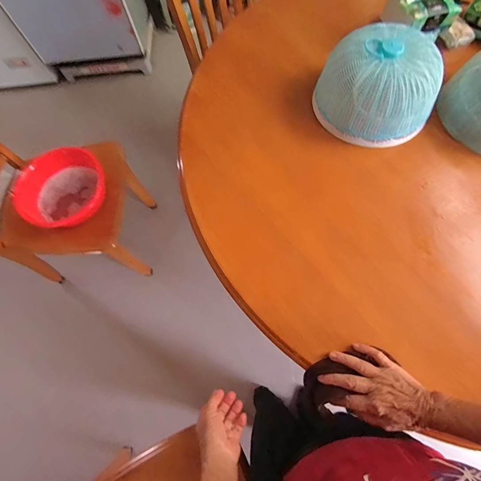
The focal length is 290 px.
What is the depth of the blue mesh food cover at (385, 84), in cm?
57.9
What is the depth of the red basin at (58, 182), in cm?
93.4
